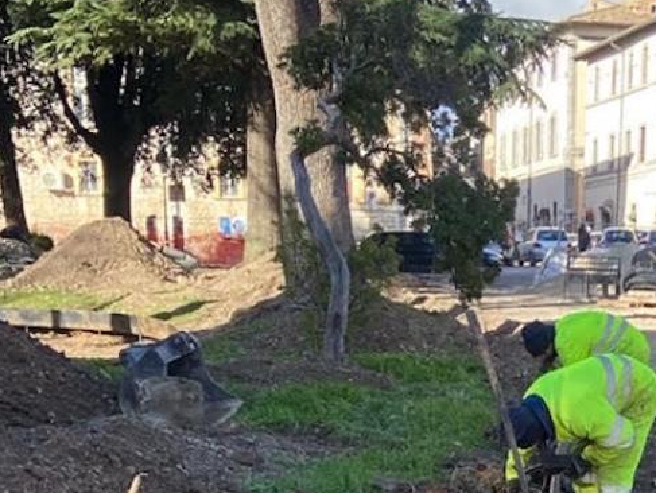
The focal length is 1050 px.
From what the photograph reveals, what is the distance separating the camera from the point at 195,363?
8.20 meters

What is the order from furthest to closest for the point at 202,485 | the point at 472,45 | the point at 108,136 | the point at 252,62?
the point at 108,136
the point at 252,62
the point at 472,45
the point at 202,485

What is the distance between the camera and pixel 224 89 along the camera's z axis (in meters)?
23.6

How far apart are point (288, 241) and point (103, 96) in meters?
15.3

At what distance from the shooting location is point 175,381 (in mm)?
7784

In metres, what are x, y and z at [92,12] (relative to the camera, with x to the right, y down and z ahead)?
(-3.66, -3.71, 17.52)

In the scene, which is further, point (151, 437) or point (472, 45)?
point (472, 45)

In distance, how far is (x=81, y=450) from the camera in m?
5.45

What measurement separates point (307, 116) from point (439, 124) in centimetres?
261

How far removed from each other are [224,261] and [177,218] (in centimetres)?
1045

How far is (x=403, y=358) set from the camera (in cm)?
1044

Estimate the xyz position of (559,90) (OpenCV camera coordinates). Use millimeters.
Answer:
(12380, -8347, 55130)

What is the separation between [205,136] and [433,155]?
17.0 meters

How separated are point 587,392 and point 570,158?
5062cm

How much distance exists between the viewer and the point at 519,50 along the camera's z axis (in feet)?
57.8

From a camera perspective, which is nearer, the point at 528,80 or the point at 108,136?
the point at 528,80

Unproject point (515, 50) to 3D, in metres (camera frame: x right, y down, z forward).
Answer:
(3.19, -3.34, 17.64)

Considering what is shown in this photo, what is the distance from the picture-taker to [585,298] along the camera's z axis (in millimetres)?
21827

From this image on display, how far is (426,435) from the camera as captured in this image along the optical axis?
7.56m

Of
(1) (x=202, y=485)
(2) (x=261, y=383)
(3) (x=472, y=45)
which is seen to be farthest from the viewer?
(3) (x=472, y=45)

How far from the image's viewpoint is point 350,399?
8.71 metres

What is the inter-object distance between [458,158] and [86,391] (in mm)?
3672
